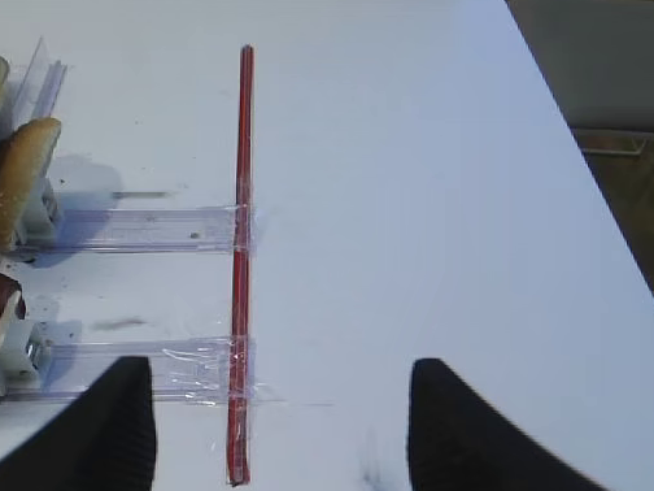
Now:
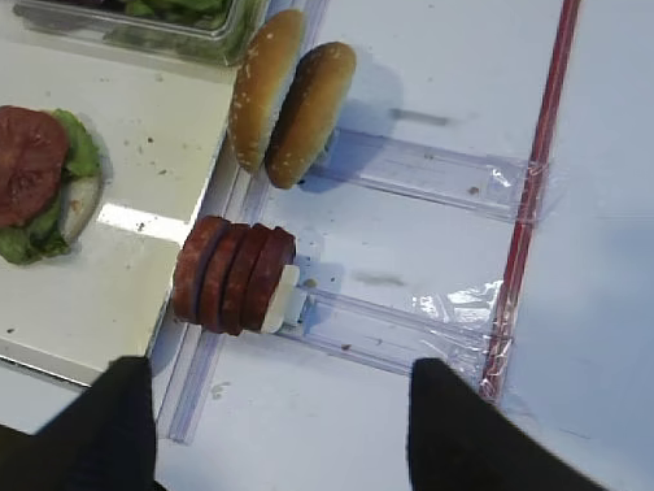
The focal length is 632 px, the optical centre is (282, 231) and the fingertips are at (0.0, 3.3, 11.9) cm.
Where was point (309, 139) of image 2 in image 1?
[19, 175]
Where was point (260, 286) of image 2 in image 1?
out of view
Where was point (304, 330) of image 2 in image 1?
[43, 383]
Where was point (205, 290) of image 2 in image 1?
out of view
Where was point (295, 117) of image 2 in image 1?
[4, 159]
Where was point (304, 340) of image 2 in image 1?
[44, 396]
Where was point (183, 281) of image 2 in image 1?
out of view
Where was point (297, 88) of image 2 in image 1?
[6, 141]
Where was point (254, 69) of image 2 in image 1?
out of view
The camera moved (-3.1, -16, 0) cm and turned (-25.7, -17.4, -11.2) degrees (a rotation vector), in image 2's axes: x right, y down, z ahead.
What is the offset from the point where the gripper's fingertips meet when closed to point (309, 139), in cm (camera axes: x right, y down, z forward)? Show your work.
In image 1: (19, 175)
Lens distortion: small
Without the rotation = (19, 175) rotated by (25.7, 17.4, 11.2) degrees = (248, -167)
Disparity in y = -167 − 139 = -306 px
Pixels from centre = -167 − 231 = -398 px
Depth = (focal length × move down − pixels from centre × move ahead) ÷ disparity = (632 × (-16) − (-398) × 0) ÷ (-306) = (-10112 − 0) ÷ (-306) = -10112 ÷ (-306) = 33.0 cm
Right of the camera = (x − centre x) × depth ÷ focal length = (309 − 282) × 33.0 ÷ 632 = 1.4 cm
Down from the camera = (y − centre y) × depth ÷ focal length = (139 − 231) × 33.0 ÷ 632 = -4.8 cm
Offset = (right, down, depth) − fingertips = (1.4, -4.8, 33.0) − (0.0, 3.3, 11.9) = (1.4, -8.1, 21.1) cm
Would the fingertips close on that exact spot? no
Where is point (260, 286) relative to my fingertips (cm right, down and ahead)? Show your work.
In image 1: out of view, so can't triangulate
Depth ≈ 34.2 cm
Right of the camera = (x − centre x) × depth ÷ focal length = (260 − 282) × 34.2 ÷ 632 = -1.2 cm
Down from the camera = (y − centre y) × depth ÷ focal length = (286 − 231) × 34.2 ÷ 632 = 3.0 cm
Offset = (right, down, depth) − fingertips = (-1.2, 3.0, 34.2) − (0.0, 3.3, 11.9) = (-1.2, -0.3, 22.3) cm
Would the fingertips close on that exact spot? no
